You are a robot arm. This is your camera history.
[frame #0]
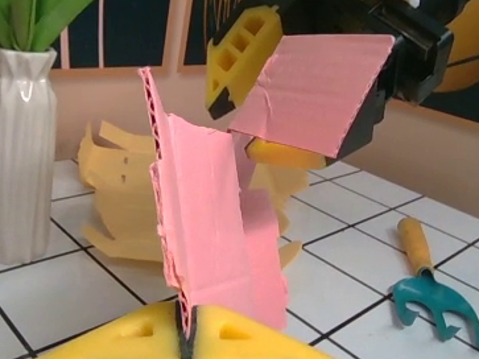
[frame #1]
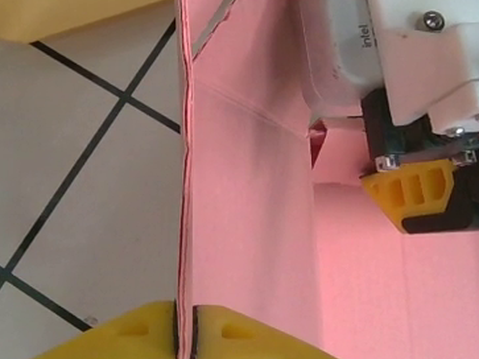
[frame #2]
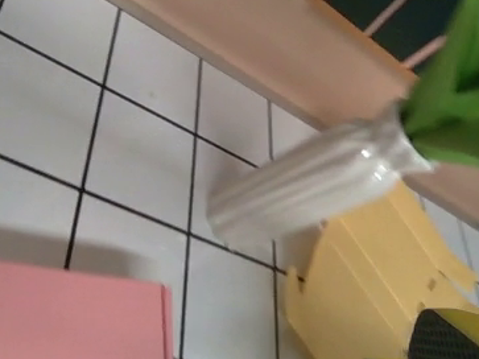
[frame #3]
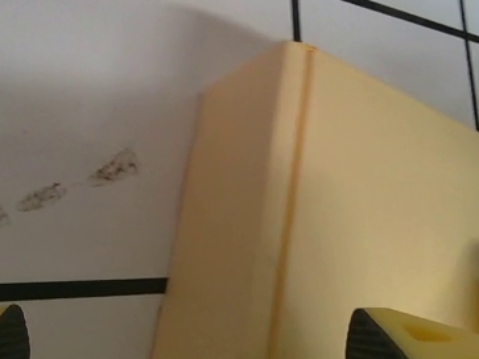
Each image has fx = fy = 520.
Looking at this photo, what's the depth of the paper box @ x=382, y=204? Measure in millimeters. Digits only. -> 128
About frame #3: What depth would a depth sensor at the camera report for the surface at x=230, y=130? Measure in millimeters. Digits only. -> 132
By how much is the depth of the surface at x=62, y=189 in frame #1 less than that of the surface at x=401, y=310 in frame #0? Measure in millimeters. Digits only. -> 237
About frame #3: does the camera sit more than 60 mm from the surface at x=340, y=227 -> Yes
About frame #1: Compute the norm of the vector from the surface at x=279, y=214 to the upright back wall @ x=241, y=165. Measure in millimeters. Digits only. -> 31
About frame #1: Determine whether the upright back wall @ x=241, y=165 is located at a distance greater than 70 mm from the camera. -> Yes
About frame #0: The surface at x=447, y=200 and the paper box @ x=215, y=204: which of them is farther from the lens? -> surface at x=447, y=200
